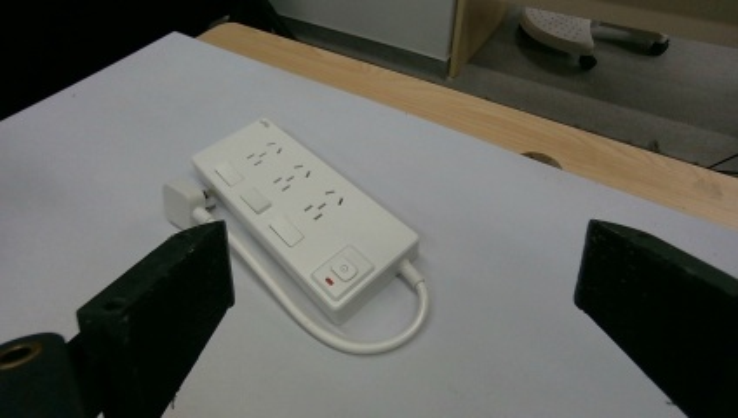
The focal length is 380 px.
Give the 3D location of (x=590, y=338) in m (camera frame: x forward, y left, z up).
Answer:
(0.255, -0.151, -0.088)

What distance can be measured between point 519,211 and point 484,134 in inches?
5.07

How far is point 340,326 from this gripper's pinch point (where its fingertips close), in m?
0.17

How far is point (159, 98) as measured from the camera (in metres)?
0.46

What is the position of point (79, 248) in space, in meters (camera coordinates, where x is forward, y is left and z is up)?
(0.322, 0.248, -0.034)

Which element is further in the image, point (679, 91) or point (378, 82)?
point (679, 91)

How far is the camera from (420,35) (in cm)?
149.2

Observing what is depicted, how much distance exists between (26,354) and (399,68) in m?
1.67

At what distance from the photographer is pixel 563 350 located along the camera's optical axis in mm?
250

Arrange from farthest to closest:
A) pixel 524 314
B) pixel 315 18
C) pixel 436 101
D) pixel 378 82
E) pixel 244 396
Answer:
pixel 315 18 → pixel 378 82 → pixel 436 101 → pixel 524 314 → pixel 244 396

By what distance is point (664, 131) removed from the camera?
1.29 m

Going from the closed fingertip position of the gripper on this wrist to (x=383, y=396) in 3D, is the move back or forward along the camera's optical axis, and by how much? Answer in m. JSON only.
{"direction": "forward", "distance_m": 0.125}

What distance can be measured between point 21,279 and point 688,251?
53.4cm

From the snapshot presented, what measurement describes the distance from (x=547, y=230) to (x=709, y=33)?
1187mm

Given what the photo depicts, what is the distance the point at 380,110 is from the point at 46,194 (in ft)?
1.14

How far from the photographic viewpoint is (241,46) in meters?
0.58

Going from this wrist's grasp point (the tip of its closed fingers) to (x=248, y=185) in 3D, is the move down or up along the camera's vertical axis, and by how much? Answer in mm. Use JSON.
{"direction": "up", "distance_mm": 26}

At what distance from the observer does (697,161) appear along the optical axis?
3.924ft

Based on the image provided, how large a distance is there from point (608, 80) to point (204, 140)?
1.63m

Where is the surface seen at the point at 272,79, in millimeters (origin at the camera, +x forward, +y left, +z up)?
(476, 121, 163)

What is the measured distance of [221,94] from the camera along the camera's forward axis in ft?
1.51

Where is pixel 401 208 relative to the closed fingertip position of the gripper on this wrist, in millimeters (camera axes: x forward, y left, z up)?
(223, -20, 7)

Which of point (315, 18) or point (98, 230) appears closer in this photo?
point (98, 230)

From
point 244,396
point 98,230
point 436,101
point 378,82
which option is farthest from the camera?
point 378,82

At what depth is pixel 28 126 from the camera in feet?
1.44

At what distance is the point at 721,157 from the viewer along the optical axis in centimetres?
119.6
